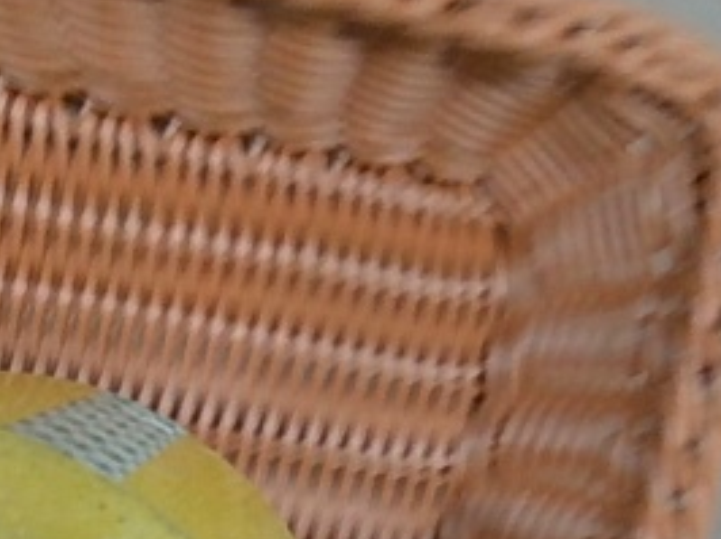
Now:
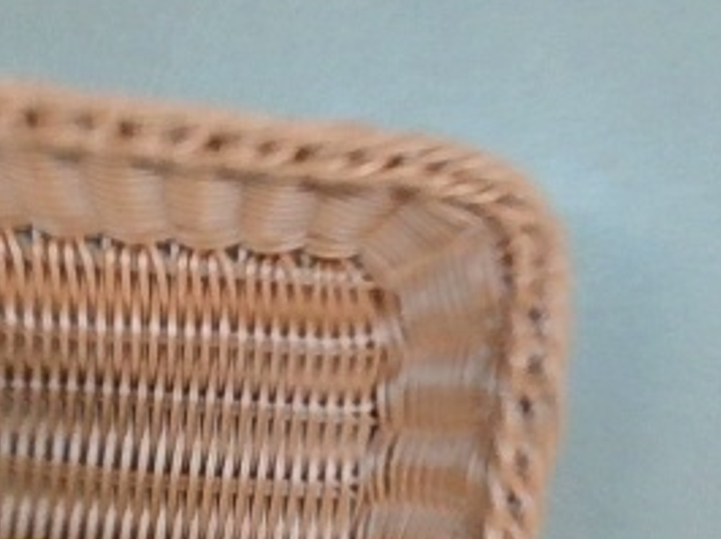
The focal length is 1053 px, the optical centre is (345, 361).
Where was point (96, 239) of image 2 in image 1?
[163, 120]
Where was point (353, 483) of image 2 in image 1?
[446, 466]
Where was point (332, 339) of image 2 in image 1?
[440, 282]
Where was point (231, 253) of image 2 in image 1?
[329, 157]
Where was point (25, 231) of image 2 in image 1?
[77, 100]
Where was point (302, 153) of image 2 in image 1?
[455, 3]
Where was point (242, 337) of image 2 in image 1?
[329, 265]
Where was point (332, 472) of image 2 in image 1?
[420, 450]
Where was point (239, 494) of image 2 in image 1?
[302, 463]
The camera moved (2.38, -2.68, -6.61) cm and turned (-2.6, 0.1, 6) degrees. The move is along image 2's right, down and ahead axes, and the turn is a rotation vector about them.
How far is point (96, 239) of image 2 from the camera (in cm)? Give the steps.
In image 1: (163, 120)
Lens distortion: small
Without the rotation = (163, 120) rotated by (2.6, -0.1, -6) degrees = (132, 90)
Parallax in y = 90 - 239 = -149 px
Pixels from centre = 90 - 361 = -271 px
Depth = (focal length * move down - pixels from centre * move ahead) / parallax = (1053 * (-2.68) - (-271) * (-6.61)) / (-149) = (-2822.04 - 1791.31) / (-149) = -4613.35 / (-149) = 31.0 cm
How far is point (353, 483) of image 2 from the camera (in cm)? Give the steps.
In image 1: (446, 466)
Lens distortion: small
Without the rotation = (446, 466) rotated by (2.6, -0.1, -6) degrees = (452, 407)
Parallax in x = 452 - 353 = 99 px
Pixels from centre = 452 - 345 = 107 px
Depth = (focal length * move right - pixels from centre * move ahead) / parallax = (1053 * 2.38 - 107 * (-6.61)) / 99 = (2506.14 - (-707.27)) / 99 = 3213.41 / 99 = 32.5 cm
